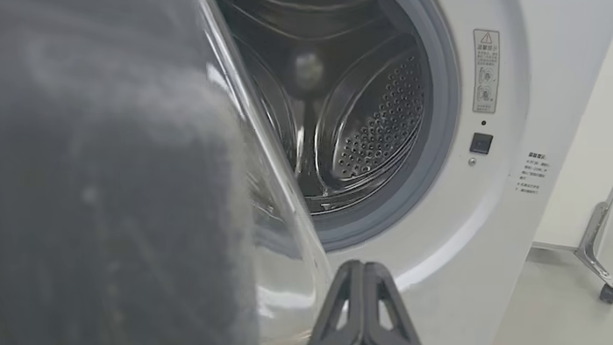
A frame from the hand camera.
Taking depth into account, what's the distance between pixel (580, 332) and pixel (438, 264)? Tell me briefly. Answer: Roughly 74.0 cm.
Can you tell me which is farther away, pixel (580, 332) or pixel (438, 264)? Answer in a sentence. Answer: Pixel (580, 332) is further.
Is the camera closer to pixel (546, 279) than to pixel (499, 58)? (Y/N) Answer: N
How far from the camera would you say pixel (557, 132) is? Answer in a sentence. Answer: I'd estimate 41.9 cm.
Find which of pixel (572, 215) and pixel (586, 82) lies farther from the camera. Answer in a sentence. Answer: Pixel (572, 215) is deeper.
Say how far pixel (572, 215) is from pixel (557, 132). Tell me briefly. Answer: Roughly 89.9 cm.
